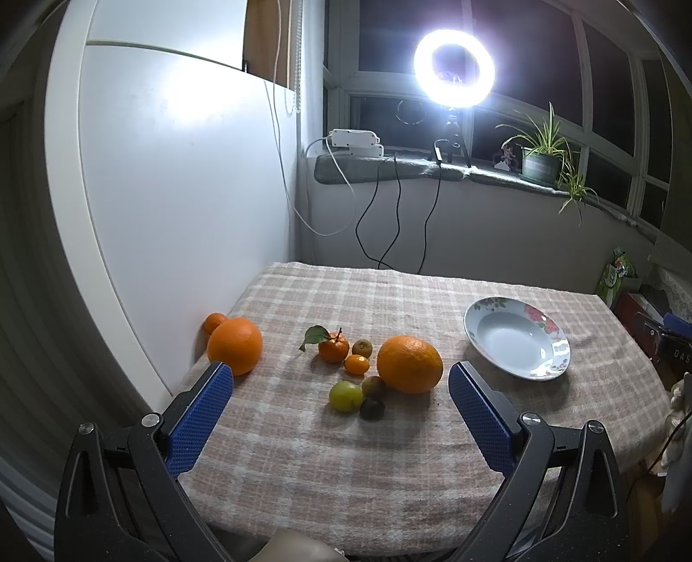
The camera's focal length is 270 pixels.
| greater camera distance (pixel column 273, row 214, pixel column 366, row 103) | Pixel column 366, row 103 |
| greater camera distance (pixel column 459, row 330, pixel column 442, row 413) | Pixel column 459, row 330 |
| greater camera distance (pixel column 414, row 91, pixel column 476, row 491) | Pixel column 414, row 91 |
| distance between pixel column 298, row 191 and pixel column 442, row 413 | 67 cm |
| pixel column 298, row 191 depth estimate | 73 cm |
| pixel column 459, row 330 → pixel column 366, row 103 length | 137 cm |
